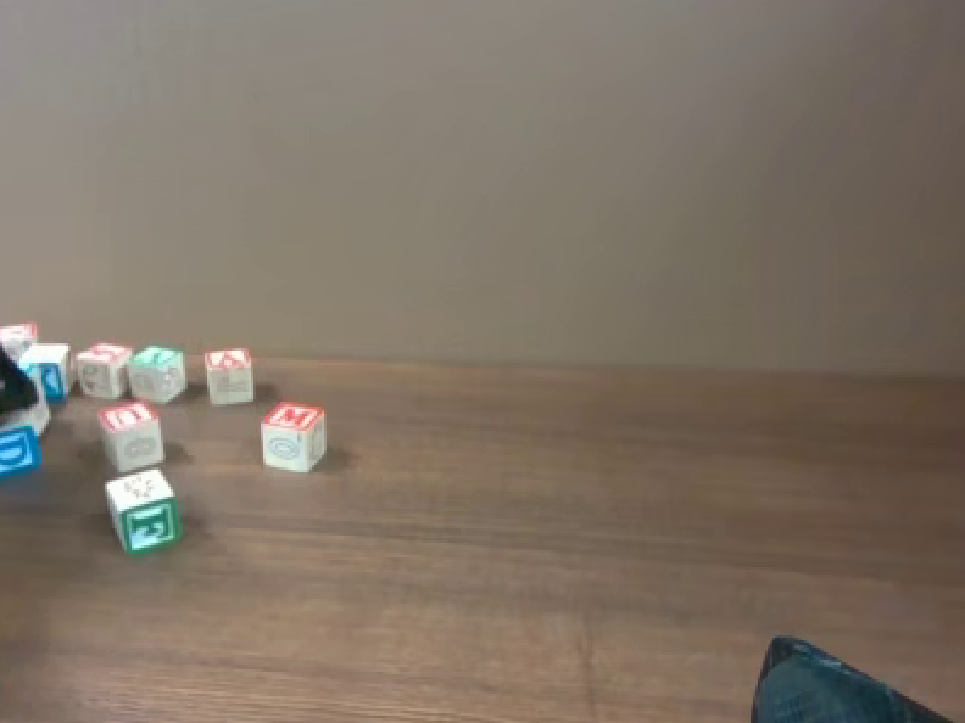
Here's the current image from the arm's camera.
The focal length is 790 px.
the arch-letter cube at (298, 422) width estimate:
39 millimeters
